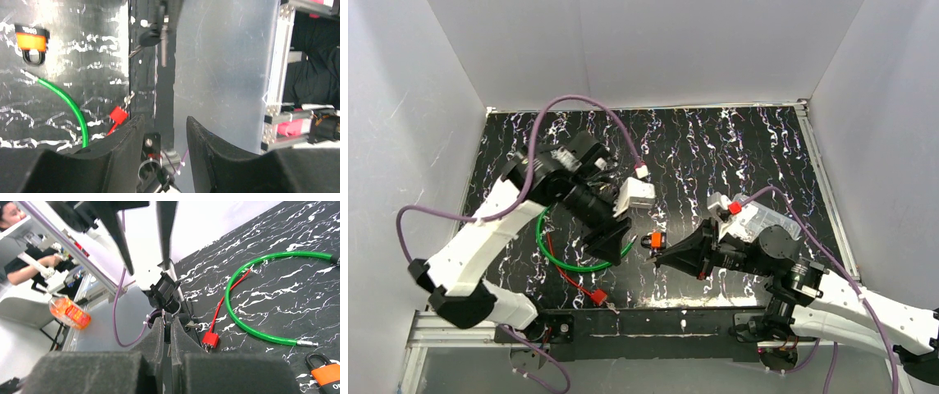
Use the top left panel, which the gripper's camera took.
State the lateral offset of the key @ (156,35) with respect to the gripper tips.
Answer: Left 0.007 m
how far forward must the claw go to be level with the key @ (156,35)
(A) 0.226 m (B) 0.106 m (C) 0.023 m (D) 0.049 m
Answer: D
